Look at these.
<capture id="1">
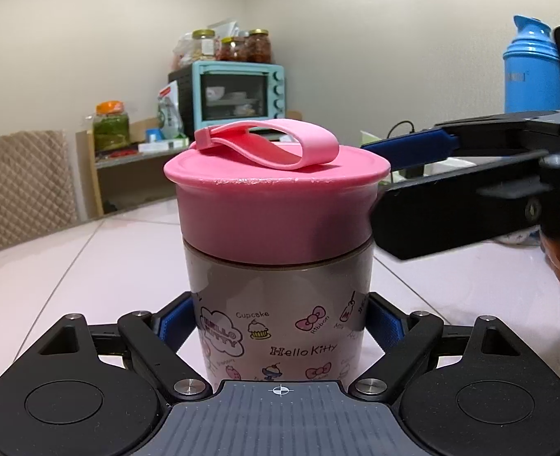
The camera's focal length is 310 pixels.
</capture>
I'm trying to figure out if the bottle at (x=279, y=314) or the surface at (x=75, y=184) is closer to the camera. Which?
bottle at (x=279, y=314)
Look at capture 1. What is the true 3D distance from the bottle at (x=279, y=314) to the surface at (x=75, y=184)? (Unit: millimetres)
1245
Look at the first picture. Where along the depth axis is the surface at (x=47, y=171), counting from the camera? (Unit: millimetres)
857
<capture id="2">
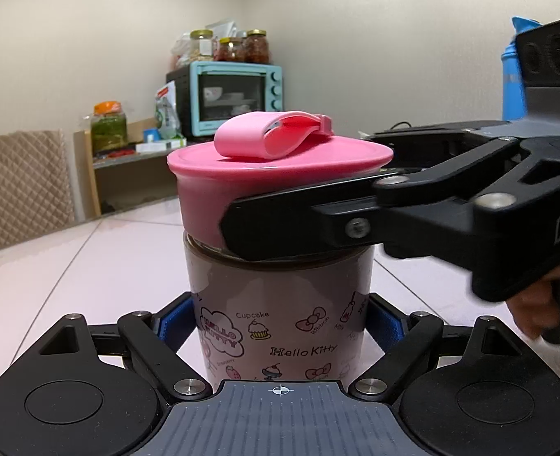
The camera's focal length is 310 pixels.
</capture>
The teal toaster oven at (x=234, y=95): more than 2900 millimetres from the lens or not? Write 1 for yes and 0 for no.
0
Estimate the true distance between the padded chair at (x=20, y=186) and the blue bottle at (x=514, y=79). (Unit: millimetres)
1347
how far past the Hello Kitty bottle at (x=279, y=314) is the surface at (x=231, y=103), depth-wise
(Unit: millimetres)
1101
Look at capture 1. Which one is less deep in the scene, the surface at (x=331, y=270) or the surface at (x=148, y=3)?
surface at (x=331, y=270)
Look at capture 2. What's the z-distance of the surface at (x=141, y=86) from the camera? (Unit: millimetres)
1136
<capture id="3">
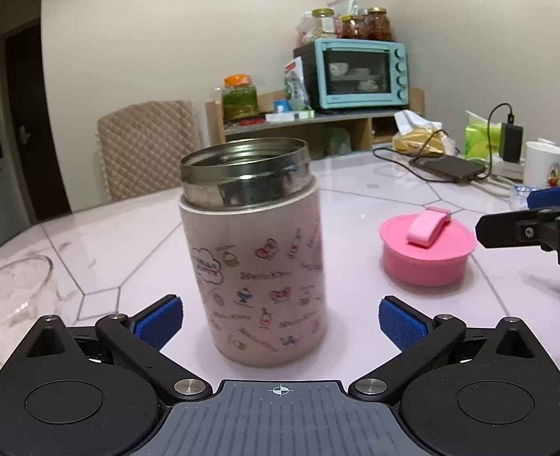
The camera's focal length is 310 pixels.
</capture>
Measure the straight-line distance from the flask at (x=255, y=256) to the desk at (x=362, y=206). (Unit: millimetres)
293
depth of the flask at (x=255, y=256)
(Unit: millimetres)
158
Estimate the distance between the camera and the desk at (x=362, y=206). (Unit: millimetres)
419
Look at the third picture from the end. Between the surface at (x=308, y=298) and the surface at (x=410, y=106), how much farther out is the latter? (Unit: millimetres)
831
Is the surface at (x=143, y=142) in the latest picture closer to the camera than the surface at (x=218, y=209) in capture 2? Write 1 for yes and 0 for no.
0
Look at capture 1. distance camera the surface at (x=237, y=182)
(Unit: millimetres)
83
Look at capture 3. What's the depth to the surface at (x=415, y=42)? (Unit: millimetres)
1081
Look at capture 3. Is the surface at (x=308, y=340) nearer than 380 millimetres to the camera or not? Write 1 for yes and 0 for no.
1
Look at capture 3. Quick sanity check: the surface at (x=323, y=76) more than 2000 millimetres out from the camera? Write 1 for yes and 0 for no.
0
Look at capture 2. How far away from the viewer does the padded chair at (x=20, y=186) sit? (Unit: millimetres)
783
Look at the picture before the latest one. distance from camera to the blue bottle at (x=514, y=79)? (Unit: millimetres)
333
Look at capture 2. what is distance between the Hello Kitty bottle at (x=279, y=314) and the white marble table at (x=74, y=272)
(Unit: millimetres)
321
